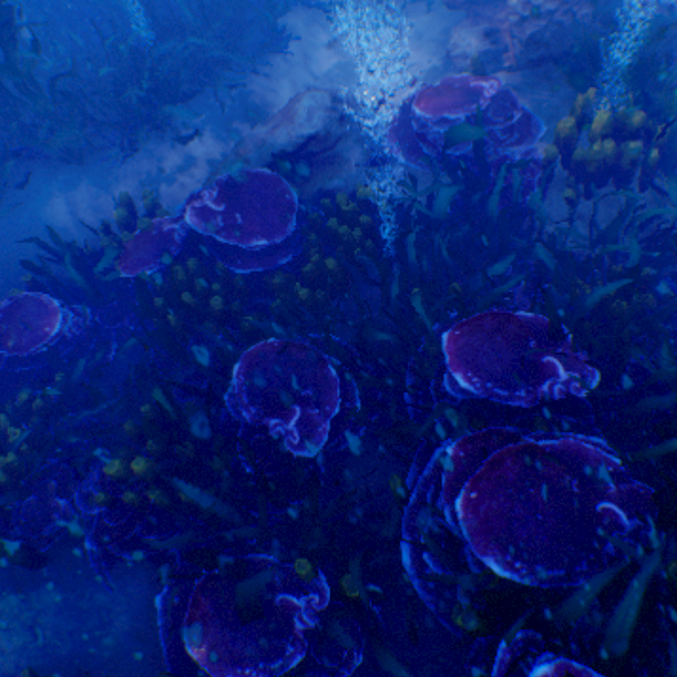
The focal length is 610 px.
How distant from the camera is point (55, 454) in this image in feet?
18.7

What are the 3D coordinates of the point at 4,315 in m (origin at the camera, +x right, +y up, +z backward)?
(-3.52, 0.26, -6.41)

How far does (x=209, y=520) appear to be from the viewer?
14.8ft

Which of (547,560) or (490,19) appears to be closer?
(547,560)

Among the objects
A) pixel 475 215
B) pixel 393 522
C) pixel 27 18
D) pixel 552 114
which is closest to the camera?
pixel 393 522

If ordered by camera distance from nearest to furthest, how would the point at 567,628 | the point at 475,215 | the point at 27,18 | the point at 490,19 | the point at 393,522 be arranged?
the point at 567,628
the point at 393,522
the point at 475,215
the point at 490,19
the point at 27,18

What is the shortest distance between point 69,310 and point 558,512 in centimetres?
530

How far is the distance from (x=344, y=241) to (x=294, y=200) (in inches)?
30.2

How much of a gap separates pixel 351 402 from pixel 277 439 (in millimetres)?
689

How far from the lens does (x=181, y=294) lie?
6167 millimetres

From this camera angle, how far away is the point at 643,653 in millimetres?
3150

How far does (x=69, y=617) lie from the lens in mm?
5134

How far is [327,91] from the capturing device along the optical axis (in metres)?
7.53

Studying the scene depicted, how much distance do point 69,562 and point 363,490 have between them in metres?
2.61

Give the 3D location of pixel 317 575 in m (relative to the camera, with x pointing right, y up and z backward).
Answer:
(-0.15, -1.65, -4.38)

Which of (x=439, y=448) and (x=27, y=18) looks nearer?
(x=439, y=448)

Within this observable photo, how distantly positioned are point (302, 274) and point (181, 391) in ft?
5.65

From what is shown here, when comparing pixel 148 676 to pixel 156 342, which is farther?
pixel 156 342

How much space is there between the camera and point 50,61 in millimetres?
8546

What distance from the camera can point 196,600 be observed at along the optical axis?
4.42 metres

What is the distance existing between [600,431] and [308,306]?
2.99 metres

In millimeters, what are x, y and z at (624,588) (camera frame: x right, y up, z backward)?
(1532, -1326, -3330)

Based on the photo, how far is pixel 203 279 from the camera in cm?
670
